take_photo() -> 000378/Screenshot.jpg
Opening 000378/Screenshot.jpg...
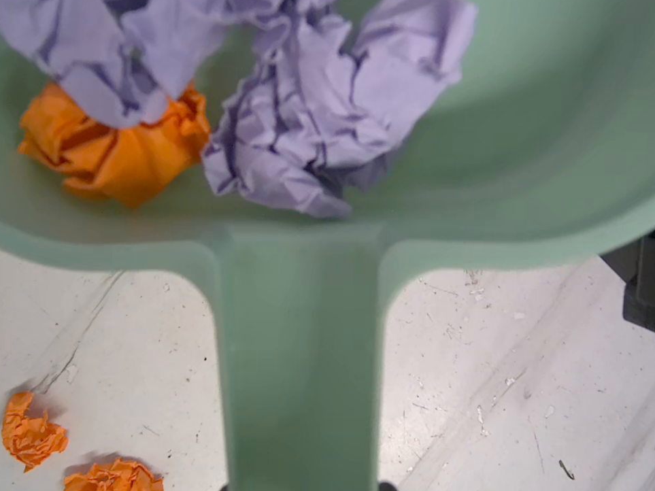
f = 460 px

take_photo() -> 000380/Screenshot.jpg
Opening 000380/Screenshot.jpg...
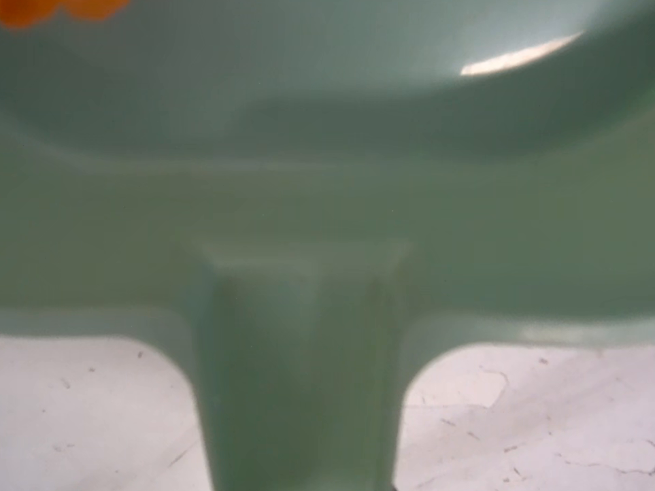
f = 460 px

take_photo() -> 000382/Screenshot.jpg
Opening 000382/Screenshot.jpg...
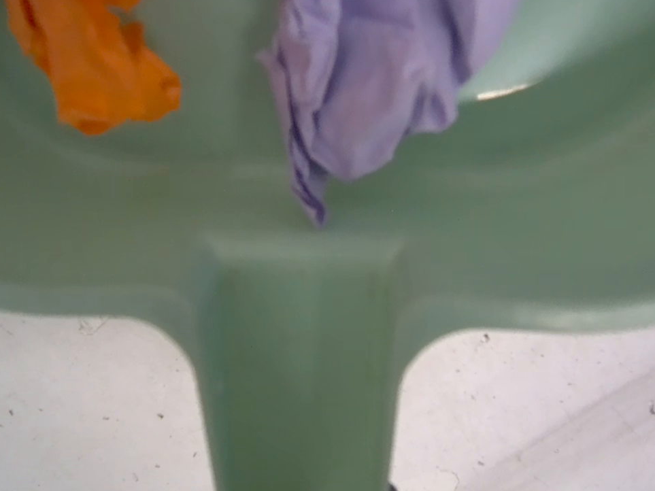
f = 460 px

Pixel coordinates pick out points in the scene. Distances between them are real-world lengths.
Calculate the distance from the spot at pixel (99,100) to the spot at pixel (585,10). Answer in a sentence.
I get 2.8 in.
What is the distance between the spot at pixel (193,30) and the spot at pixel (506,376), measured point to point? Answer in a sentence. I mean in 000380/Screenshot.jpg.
It comes to 3.8 in.
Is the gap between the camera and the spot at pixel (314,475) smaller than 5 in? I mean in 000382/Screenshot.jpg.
yes
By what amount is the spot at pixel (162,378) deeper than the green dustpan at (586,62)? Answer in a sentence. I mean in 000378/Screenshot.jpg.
I'd say 8.4 in.
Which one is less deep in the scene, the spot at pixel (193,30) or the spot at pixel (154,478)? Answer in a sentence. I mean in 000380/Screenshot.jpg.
It's the spot at pixel (193,30).
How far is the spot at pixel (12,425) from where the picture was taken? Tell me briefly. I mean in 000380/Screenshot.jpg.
5.0 in or so.
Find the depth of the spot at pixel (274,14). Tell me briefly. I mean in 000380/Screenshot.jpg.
Close to 2.5 in.
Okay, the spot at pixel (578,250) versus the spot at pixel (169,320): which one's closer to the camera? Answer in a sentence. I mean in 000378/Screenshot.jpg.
That would be the spot at pixel (578,250).
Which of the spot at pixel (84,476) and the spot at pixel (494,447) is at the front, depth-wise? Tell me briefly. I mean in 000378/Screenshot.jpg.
Should be the spot at pixel (84,476).
